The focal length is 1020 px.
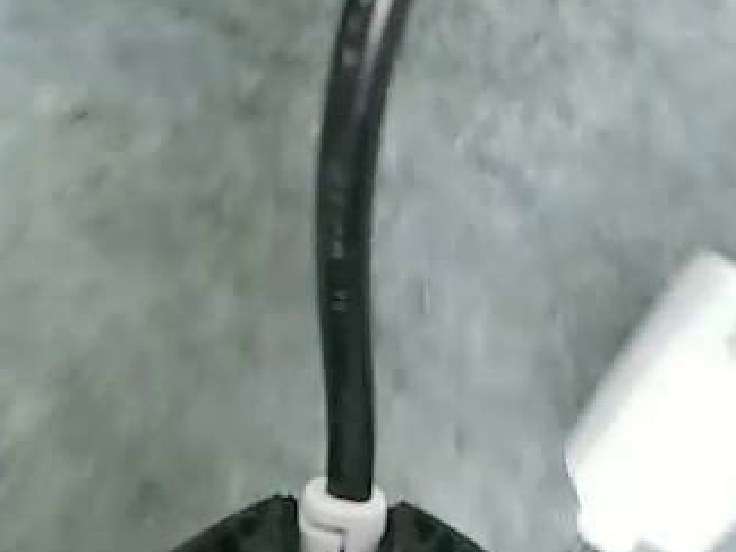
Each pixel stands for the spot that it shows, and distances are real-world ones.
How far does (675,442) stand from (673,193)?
0.044 metres

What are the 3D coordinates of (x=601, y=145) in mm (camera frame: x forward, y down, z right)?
(181, -23, 41)

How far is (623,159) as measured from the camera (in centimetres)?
18.1

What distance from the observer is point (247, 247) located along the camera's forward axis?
0.190 m

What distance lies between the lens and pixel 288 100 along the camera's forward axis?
0.595 ft

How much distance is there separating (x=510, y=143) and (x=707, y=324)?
4.6cm

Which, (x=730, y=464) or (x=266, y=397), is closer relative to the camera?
(x=730, y=464)

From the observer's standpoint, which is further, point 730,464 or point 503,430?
point 503,430

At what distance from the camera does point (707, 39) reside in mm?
175

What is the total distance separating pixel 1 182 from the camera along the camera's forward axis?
0.188 meters

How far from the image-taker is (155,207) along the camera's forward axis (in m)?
0.188

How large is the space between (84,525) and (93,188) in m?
0.070

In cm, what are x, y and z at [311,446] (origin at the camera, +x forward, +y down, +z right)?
(20.1, 3.4, -1.1)

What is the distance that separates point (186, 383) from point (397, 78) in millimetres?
71

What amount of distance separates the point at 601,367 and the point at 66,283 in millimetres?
102

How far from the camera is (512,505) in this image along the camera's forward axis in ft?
0.666

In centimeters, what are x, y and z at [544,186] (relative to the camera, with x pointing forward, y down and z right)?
(18.3, -1.6, 3.2)

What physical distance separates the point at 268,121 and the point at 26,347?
0.211ft

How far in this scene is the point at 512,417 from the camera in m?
0.197

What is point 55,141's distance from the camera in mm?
186
